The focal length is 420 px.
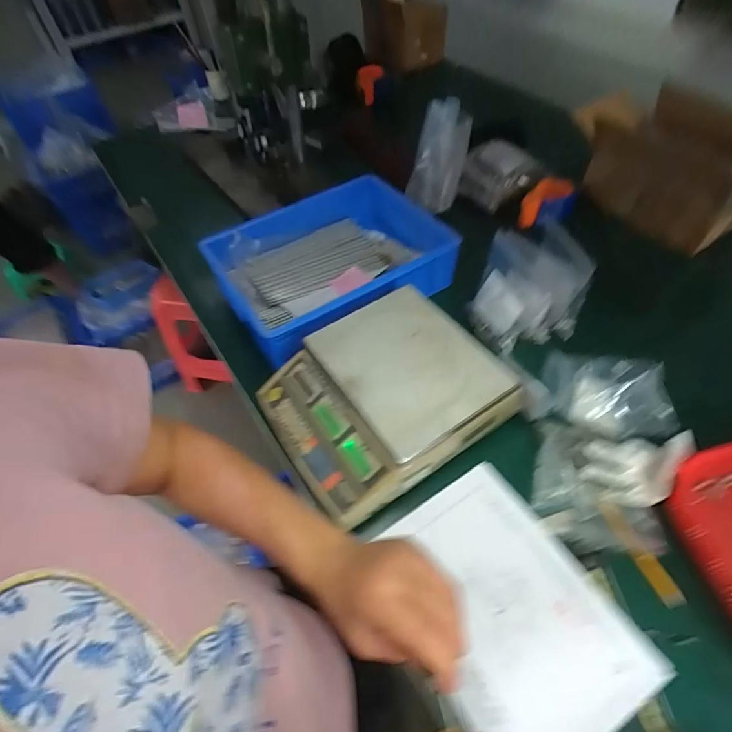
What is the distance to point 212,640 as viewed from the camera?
21.3 cm

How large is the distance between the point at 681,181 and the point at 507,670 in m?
0.89

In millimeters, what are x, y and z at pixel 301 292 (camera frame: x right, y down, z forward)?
(-121, -139, 789)

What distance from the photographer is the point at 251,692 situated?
0.23 meters

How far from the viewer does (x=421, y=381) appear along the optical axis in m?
0.58

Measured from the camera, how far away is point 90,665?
171 millimetres

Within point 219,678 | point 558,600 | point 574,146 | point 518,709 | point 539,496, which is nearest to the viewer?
point 219,678

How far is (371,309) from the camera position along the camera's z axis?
66.6 cm

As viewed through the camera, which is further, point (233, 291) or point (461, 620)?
point (233, 291)

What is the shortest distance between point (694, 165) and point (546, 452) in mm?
637

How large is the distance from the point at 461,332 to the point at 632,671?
0.45 meters

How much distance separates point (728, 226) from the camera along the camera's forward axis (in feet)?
2.59

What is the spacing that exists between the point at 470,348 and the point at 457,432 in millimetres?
132

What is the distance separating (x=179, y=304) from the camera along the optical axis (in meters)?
1.15

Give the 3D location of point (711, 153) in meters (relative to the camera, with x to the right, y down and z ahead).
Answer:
(0.637, -0.392, 0.772)

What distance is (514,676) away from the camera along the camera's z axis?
47.0 centimetres

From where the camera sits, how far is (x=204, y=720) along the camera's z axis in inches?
7.68

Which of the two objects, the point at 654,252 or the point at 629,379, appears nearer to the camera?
the point at 629,379

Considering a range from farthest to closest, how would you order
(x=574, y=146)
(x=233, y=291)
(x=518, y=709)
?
(x=574, y=146)
(x=233, y=291)
(x=518, y=709)

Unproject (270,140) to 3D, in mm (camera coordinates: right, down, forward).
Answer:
(-222, -527, 976)

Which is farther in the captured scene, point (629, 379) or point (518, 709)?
point (629, 379)

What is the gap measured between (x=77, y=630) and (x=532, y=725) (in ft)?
1.58

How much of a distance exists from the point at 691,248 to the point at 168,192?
120.6cm
